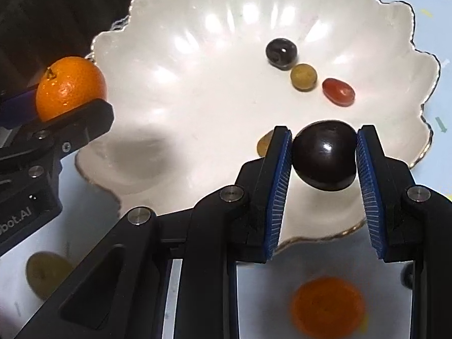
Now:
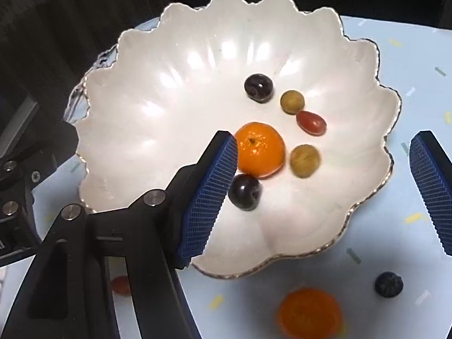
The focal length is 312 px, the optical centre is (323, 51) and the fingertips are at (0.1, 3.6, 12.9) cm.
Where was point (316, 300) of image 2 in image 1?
[336, 291]
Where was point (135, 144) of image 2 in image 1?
[146, 111]
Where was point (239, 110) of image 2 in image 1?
[259, 77]
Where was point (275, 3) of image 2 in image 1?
out of view
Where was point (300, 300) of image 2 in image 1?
[319, 290]
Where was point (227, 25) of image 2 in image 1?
out of view
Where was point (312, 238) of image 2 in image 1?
[338, 219]
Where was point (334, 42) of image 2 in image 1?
[365, 5]
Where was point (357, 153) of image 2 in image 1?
[390, 124]
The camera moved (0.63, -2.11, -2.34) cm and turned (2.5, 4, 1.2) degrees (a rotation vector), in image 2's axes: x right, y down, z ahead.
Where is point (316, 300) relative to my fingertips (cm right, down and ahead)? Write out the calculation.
In image 1: (336, 291)
Lens distortion: too large to triangulate
Estimated depth: about 15.7 cm
Right of the camera: about -0.5 cm
Down from the camera: about 16.4 cm
From the fingertips = (right, down, depth) - fingertips = (-0.5, 16.4, 15.7) - (0.1, 3.6, 12.9) = (-0.6, 12.8, 2.8) cm
Between the fingers? no
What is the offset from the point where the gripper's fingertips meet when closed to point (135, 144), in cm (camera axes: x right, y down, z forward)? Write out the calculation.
In image 1: (146, 111)
Lens distortion: too large to triangulate
Estimated depth: about 24.9 cm
Right of the camera: about -18.0 cm
Down from the camera: about 8.9 cm
From the fingertips = (right, down, depth) - fingertips = (-18.0, 8.9, 24.9) - (0.1, 3.6, 12.9) = (-18.1, 5.3, 12.0) cm
Between the fingers? no
